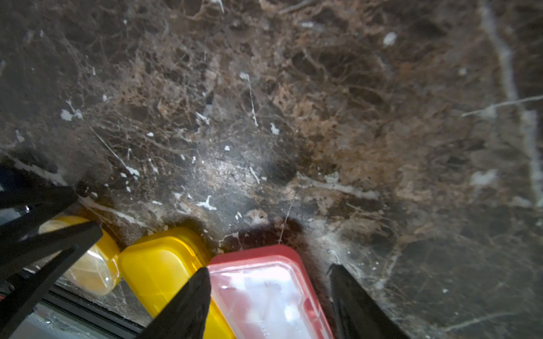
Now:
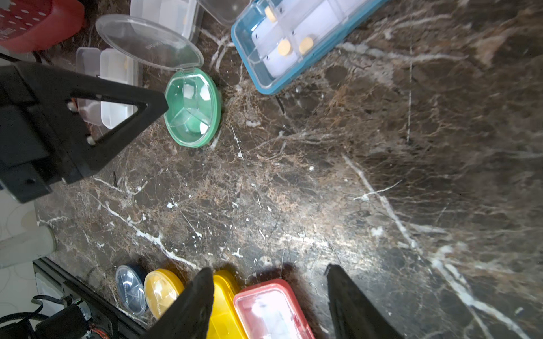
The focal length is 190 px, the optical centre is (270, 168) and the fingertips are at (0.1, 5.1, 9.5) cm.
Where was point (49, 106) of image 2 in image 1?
out of view
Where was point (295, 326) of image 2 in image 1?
[303, 310]
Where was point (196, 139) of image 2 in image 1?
out of view
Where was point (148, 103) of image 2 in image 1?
out of view
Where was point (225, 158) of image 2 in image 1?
[178, 7]
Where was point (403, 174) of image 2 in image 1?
out of view
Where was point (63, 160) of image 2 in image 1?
out of view
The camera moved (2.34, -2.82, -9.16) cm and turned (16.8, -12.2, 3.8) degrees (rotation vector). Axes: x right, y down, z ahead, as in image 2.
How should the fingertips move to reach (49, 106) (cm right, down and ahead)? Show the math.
Match in image 1: out of view, so can't triangulate
Estimated depth ≈ 11.2 cm
Right of the camera ≈ -13.1 cm
Down from the camera ≈ -3.4 cm
Offset = (right, down, depth) - fingertips = (-13.1, -3.4, 11.2) - (0.1, 5.1, 9.5) = (-13.2, -8.5, 1.7) cm
Between the fingers? no
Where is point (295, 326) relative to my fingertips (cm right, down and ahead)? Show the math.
Match in image 1: (303, 310)
Lens distortion: small
Corrected for the turn = (303, 310) rotated by (-16.8, 12.2, -3.8) degrees = (385, 441)
Disparity in y = 441 - 326 = 115 px
Pixels from centre = 441 - 168 = 273 px
Depth = (focal length · move down - pixels from centre · move ahead) / disparity = (190 · (-2.82) - 273 · (-9.16)) / 115 = (-535.8 - (-2500.68)) / 115 = 1964.88 / 115 = 17.1 cm
Right of the camera ≈ 2.2 cm
Down from the camera ≈ 13.3 cm
Offset = (right, down, depth) - fingertips = (2.2, 13.3, 17.1) - (0.1, 5.1, 9.5) = (2.1, 8.2, 7.6) cm
Between the fingers? no
